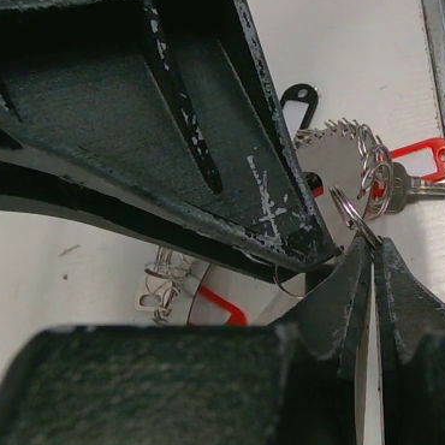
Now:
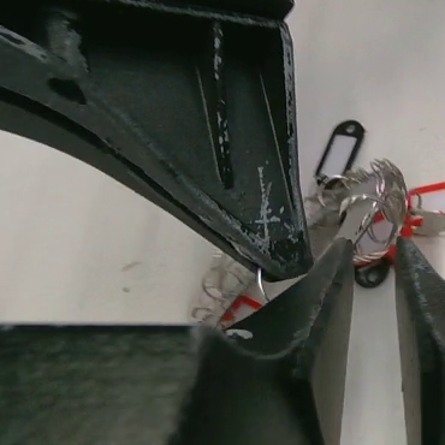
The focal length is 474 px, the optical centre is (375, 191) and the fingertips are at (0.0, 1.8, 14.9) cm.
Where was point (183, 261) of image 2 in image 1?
[126, 243]
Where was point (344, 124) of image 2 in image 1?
[294, 88]
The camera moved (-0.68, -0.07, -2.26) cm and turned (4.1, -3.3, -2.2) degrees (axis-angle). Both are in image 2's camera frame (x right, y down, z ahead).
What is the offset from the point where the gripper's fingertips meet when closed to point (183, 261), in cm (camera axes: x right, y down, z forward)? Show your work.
Same point in image 1: (126, 243)
Lens distortion: small
Corrected for the turn = (126, 243) rotated by (-4.1, 3.3, 2.2) degrees = (155, 267)
Parallax in x = 155 - 183 = -28 px
Pixels from centre = 155 - 375 = -220 px
Depth = (focal length * move right - pixels from centre * move ahead) / parallax = (474 * (-0.68) - (-220) * (-2.26)) / (-28) = (-322.32 - 497.2) / (-28) = -819.52 / (-28) = 29.3 cm
Right of the camera ≈ -12.0 cm
Down from the camera ≈ 4.4 cm
Offset = (right, down, depth) - fingertips = (-12.0, 4.4, 29.3) - (0.0, 1.8, 14.9) = (-12.0, 2.6, 14.4) cm
If I closed now, would that point be between the fingertips? no
